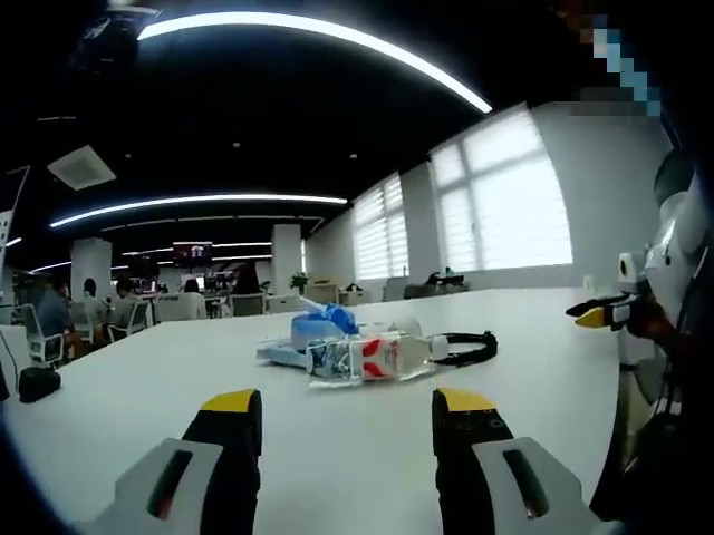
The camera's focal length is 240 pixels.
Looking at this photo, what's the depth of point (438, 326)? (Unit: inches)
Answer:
I'd estimate 22.0 in.
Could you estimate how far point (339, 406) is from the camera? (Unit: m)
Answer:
I'd say 0.212 m.
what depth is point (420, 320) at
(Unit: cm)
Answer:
That's 65.4 cm.
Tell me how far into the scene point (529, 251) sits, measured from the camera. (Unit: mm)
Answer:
It's about 1760 mm away.
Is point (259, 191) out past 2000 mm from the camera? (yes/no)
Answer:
yes
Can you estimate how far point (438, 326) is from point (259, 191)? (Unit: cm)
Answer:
approx 431.5 cm
